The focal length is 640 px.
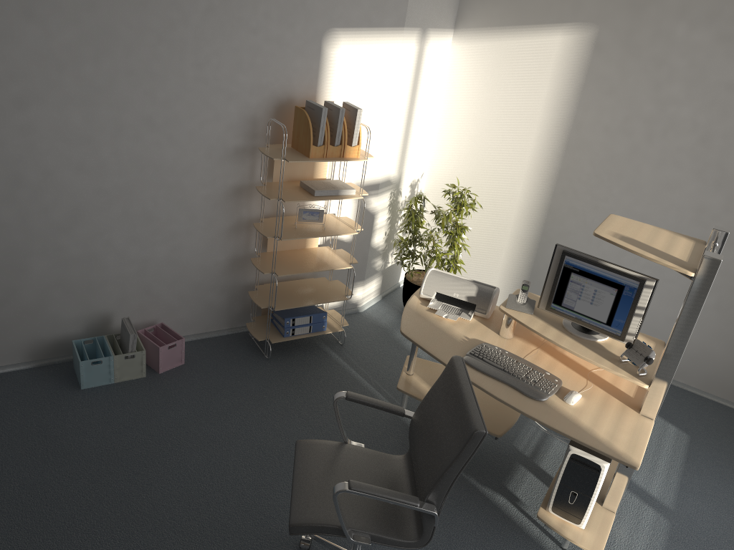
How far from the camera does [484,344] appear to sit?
3.34 meters

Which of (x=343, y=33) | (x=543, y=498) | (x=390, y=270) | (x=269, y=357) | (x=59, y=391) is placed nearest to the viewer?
(x=543, y=498)

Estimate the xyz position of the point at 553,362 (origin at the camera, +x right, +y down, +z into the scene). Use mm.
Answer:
(981, 457, 3339)

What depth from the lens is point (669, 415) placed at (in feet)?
14.3

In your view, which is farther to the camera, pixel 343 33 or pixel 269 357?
pixel 269 357

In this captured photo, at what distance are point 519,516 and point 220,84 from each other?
2919 millimetres

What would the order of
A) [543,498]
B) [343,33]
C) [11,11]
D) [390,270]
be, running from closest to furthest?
1. [11,11]
2. [543,498]
3. [343,33]
4. [390,270]

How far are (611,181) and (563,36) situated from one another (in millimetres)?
1072

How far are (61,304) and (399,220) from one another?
8.44 ft

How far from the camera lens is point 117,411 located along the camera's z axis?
142 inches

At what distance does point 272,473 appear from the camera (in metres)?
3.33

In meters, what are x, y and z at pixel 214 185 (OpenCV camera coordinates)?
(-0.95, -0.56, 3.97)

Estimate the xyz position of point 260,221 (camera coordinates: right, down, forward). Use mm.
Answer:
(-688, -345, 4109)

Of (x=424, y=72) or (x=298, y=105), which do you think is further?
(x=424, y=72)

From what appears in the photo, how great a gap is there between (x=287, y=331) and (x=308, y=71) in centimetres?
170

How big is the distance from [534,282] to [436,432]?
288 centimetres

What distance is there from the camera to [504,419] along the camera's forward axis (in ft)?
11.8

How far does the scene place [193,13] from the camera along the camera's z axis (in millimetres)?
3471

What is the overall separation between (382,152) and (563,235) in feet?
5.05

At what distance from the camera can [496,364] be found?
3.18 metres

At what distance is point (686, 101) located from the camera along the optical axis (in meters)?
4.17

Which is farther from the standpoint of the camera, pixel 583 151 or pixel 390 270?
pixel 390 270

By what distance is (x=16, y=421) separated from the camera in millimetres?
3411
